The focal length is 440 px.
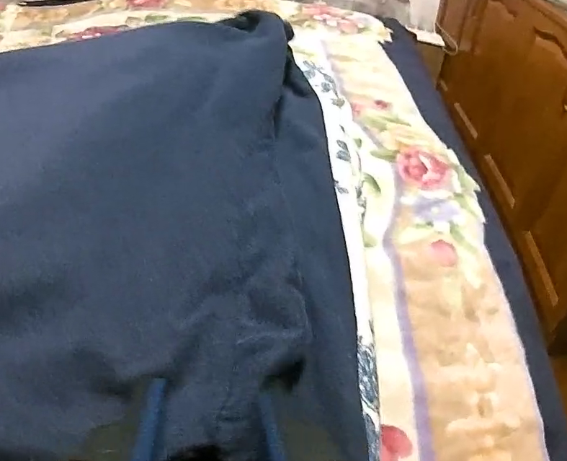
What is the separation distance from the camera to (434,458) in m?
0.40

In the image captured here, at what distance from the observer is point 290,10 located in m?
1.26

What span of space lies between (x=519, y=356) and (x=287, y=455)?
0.52 meters

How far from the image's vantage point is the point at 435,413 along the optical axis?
1.440 feet

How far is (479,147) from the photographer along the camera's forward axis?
164.8 cm

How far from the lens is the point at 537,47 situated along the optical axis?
3.996 ft

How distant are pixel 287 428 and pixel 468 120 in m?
1.86

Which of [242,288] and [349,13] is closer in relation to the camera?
[242,288]

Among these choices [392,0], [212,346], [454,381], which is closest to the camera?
[212,346]

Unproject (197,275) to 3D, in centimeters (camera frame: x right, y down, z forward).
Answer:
(-2.5, 1.3, 13.2)

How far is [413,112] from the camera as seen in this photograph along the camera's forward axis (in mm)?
911

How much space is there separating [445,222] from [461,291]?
0.12 m

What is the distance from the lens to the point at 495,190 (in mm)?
1530

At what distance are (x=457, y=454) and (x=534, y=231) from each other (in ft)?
3.56

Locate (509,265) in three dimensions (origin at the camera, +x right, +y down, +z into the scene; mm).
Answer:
(335, 40, 621)

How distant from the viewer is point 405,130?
0.84m

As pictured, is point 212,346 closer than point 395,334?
Yes

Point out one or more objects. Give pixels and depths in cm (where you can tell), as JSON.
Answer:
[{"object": "bed", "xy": [421, 233], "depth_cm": 61.7}, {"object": "navy T-shirt", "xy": [11, 218]}]
